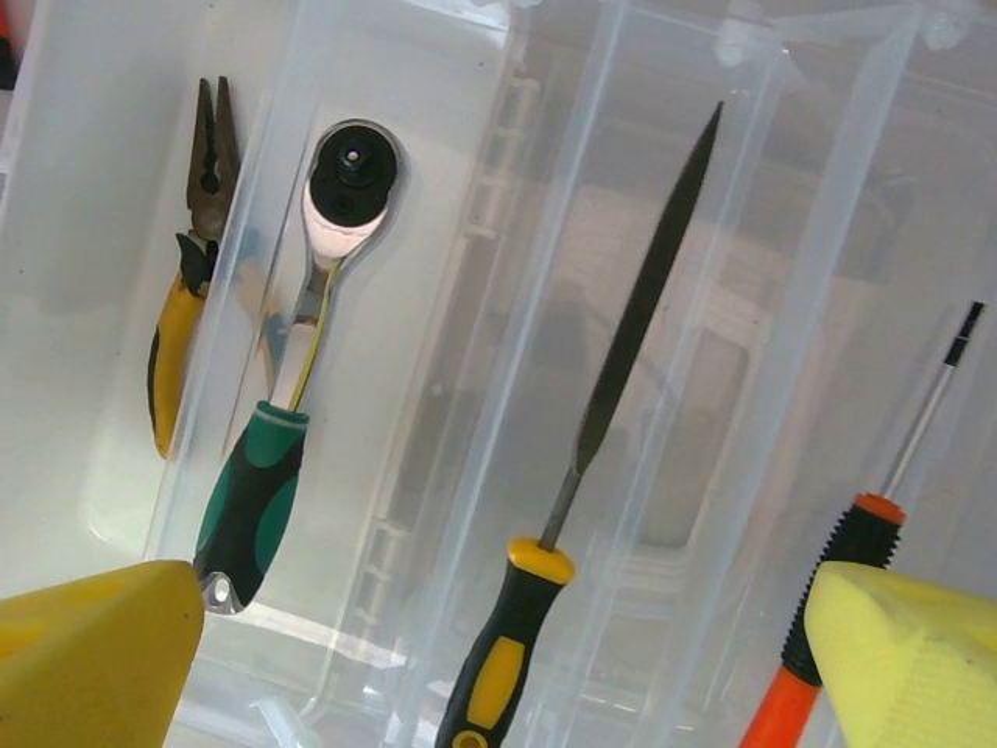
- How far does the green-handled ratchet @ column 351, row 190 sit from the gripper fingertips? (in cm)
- Looks like 12.5 cm.
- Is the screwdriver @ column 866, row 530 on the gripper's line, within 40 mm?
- No.
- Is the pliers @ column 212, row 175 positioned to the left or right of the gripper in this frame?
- Left!
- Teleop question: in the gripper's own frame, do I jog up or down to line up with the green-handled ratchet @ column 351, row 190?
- It's up in the gripper's frame.
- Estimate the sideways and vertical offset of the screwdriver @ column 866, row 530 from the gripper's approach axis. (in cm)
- The gripper should go 8.4 cm to the right and 2.3 cm down.
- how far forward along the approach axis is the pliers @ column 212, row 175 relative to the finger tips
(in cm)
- 19.9 cm more.
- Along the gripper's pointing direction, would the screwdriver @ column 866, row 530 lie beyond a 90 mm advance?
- No.
